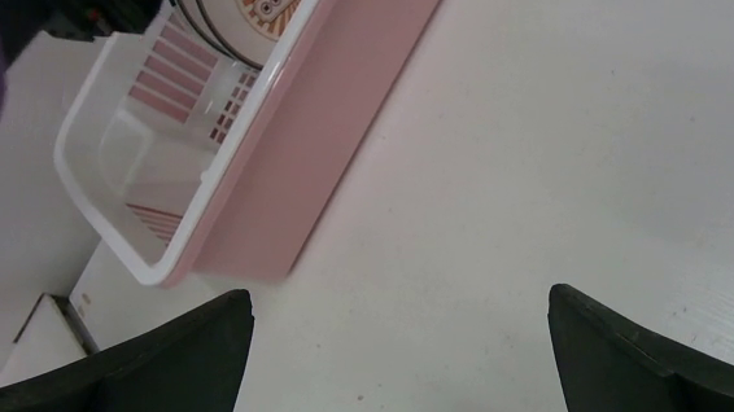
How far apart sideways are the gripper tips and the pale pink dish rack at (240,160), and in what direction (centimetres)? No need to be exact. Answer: left: 13 cm
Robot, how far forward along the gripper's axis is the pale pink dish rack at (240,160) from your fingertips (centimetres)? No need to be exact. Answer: 22 cm
